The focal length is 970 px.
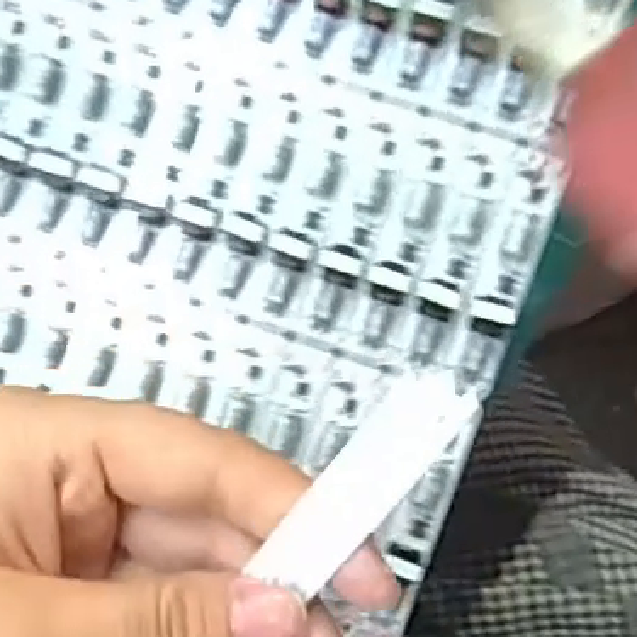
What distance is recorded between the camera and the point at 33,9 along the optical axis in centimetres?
30.4

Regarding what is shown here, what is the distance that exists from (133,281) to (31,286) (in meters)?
0.032

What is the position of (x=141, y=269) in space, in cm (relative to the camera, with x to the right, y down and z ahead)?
(-5.4, -1.5, 29.5)

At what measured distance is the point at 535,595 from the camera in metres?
0.391

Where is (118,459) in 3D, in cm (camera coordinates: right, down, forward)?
(-3.6, 2.5, 17.0)

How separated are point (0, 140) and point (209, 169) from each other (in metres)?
0.063

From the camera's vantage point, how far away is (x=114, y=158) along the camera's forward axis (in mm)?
297

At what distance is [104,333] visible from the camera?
0.955 ft

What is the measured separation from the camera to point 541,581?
40.9cm

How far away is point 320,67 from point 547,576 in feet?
0.772

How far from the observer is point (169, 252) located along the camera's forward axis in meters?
0.296

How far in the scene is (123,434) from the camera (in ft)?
0.556

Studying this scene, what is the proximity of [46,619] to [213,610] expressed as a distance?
3.1 centimetres

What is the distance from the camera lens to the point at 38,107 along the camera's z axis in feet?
0.985

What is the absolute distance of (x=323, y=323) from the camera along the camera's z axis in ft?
0.954

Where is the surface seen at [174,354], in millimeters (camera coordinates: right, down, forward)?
(-44, 11, 290)
